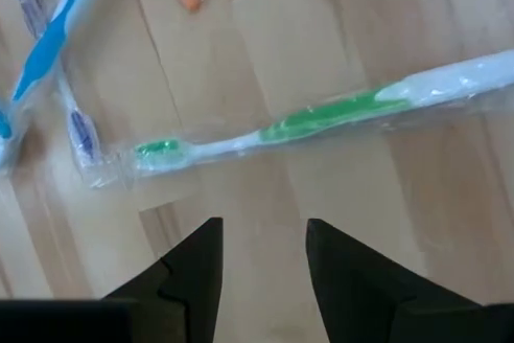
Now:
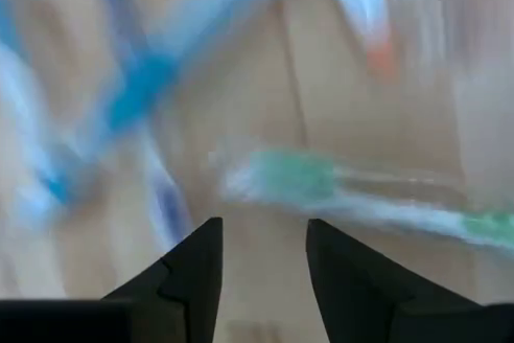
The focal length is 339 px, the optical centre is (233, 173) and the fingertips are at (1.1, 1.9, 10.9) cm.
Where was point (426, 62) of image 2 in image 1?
out of view
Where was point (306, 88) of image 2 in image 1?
[160, 44]
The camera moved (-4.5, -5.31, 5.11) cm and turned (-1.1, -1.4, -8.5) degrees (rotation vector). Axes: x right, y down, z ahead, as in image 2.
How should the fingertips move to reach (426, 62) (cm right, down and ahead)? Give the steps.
Match in image 1: out of view, so can't triangulate
Depth by eye ≈ 9.9 cm
Right of the camera = (x - centre x) · depth / focal length = (426 - 233) · 9.9 / 339 = 5.6 cm
Down from the camera = (y - centre y) · depth / focal length = (62 - 173) · 9.9 / 339 = -3.2 cm
From the fingertips = (right, down, depth) - fingertips = (5.6, -3.2, 9.9) - (1.1, 1.9, 10.9) = (4.5, -5.1, -1.0) cm
Is that point where the fingertips would close? no
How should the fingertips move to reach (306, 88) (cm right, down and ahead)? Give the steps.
Match in image 1: (160, 44)
Lens distortion: small
Without the rotation = (160, 44) rotated by (1.1, 1.4, 8.5) degrees = (188, 28)
Parallax in x = 188 - 306 = -118 px
Pixels from centre = 188 - 233 = -45 px
Depth = (focal length · move right - pixels from centre · move ahead) / parallax = (339 · (-4.5) - (-45) · 5.11) / (-118) = (-1525.5 - (-229.95)) / (-118) = -1295.55 / (-118) = 11.0 cm
Right of the camera = (x - centre x) · depth / focal length = (306 - 233) · 11.0 / 339 = 2.4 cm
Down from the camera = (y - centre y) · depth / focal length = (88 - 173) · 11.0 / 339 = -2.8 cm
From the fingertips = (right, down, depth) - fingertips = (2.4, -2.8, 11.0) - (1.1, 1.9, 10.9) = (1.3, -4.7, 0.1) cm
Is that point where the fingertips would close? no
